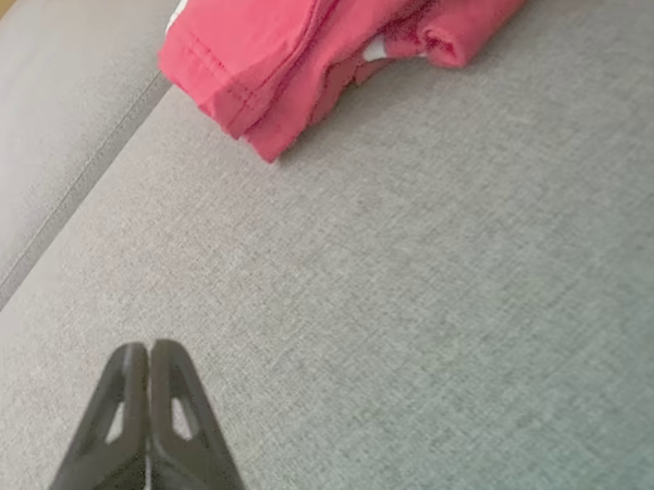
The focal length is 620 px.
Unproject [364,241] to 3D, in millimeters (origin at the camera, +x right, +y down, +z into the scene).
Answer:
(11, -1, 210)

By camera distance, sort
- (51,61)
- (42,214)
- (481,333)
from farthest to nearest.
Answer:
(51,61) > (42,214) > (481,333)

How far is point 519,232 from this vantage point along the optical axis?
183 millimetres

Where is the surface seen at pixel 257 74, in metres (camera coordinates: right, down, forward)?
(-0.025, -0.061, 0.234)

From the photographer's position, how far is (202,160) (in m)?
0.312

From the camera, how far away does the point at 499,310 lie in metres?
0.174

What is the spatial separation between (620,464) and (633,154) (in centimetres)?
7.7

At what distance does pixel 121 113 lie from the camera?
0.624 m

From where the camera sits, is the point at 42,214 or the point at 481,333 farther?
the point at 42,214

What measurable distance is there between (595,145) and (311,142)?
10.2 cm

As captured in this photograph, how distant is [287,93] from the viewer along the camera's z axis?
9.48 inches

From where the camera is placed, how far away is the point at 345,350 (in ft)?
0.625

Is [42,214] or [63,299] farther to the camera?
[42,214]

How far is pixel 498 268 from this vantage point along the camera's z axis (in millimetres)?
180

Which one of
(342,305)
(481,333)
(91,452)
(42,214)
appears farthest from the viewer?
(42,214)

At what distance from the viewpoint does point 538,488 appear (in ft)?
0.480

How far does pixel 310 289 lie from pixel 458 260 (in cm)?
4.7

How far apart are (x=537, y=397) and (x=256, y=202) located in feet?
0.443

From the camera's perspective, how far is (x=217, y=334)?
224 millimetres

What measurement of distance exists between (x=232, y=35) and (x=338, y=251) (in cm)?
10.2

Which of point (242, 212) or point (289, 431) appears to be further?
point (242, 212)

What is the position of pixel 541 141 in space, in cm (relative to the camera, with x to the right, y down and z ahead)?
(5.6, -2.7, 19.6)

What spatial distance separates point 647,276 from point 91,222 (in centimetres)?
30.4
